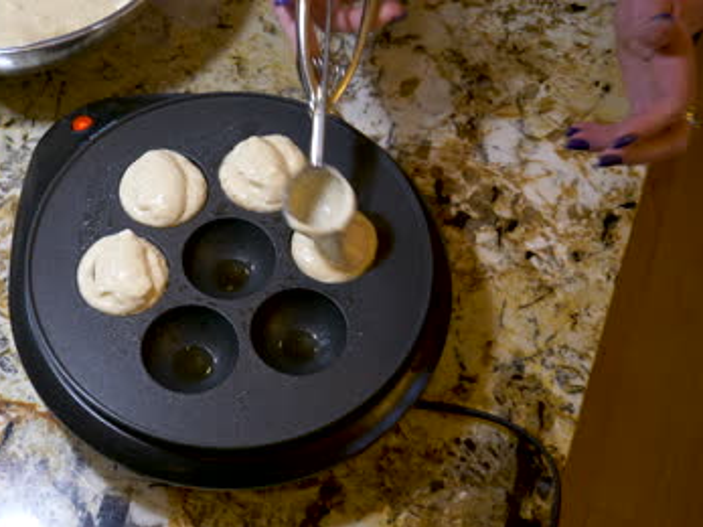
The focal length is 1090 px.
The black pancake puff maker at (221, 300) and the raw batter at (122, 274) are 56 millimetres apart.
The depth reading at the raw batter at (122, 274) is 585 millimetres.
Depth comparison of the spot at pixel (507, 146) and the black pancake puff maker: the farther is the spot at pixel (507, 146).
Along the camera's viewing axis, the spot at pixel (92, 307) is 598 millimetres out.
